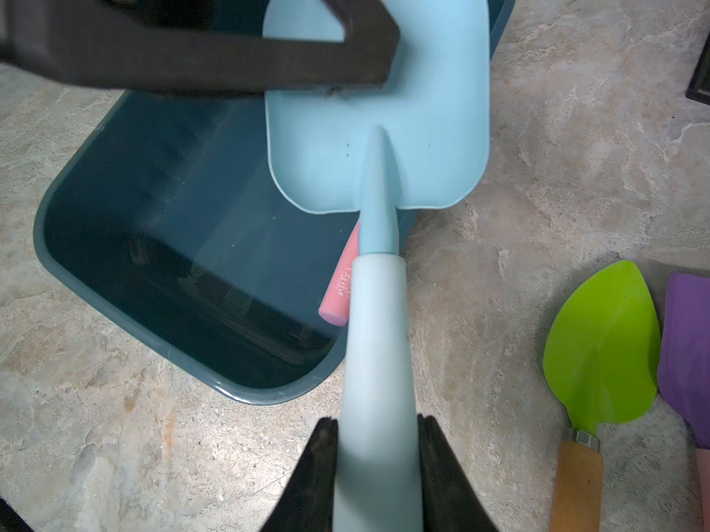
- What distance is the storage box seen at (x=145, y=221) from the camera at in millimetres?
- Roughly 276 mm
- I need to know: is the surface at (x=229, y=142) over 640 mm from the camera? Reply YES or NO.
- NO
- Compute the depth of the light-blue shovel seen at (x=380, y=138) in camera coordinates. [millimetres]
- Roughly 120 mm
- how far away is the light-blue shovel seen at (x=380, y=138) from the surface at (x=26, y=147)
[millimetres]
- Roughly 438 mm
- What's the z-distance of the surface at (x=533, y=99) from the camera in millimetres?
- Roughly 264 mm
- distance from the surface at (x=400, y=263) to the storage box seen at (x=145, y=221) in millimetres?
- Roughly 272 mm
- Could you estimate how far the surface at (x=400, y=263) is from the camera in millimetres?
- Roughly 98 mm
- With the surface at (x=198, y=229) as zero, what's the depth of the surface at (x=26, y=147) in millimetres?
- Roughly 72 mm
